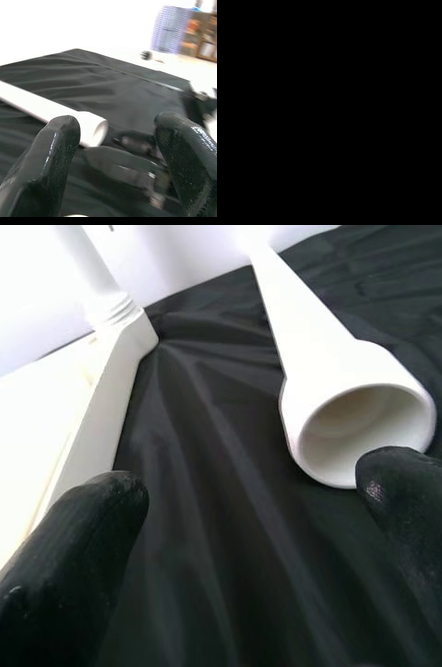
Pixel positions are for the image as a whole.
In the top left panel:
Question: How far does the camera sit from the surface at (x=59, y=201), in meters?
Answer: 0.071 meters

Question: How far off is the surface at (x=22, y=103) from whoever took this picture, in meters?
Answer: 0.322 meters

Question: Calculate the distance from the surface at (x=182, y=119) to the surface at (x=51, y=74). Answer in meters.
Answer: 0.477 meters

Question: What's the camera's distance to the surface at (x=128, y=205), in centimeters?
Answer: 20.1 centimeters

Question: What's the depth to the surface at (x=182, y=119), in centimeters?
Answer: 8.4 centimeters

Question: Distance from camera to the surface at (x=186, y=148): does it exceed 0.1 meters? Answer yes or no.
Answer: no

